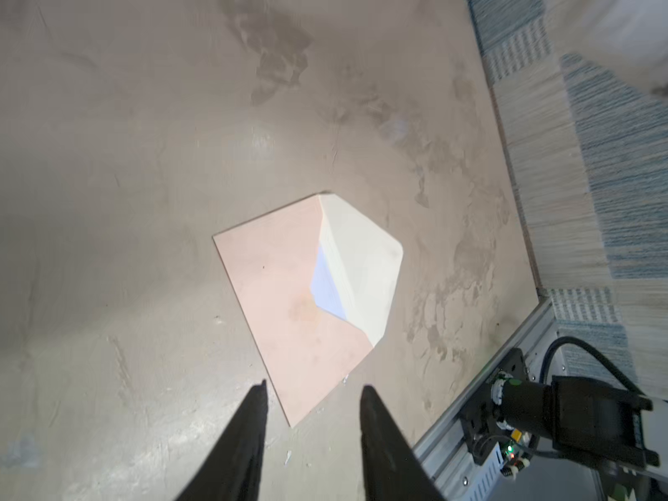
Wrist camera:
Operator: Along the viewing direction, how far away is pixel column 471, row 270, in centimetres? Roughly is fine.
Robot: Close to 45 centimetres.
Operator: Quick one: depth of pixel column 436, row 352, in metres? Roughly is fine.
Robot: About 0.37 metres from the camera.
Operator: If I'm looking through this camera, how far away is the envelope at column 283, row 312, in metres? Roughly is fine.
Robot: Roughly 0.24 metres.
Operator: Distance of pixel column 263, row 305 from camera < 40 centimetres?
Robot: Yes.
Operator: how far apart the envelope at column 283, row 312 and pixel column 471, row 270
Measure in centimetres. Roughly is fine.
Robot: Roughly 33 centimetres in a straight line.
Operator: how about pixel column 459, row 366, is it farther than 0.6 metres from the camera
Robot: No.
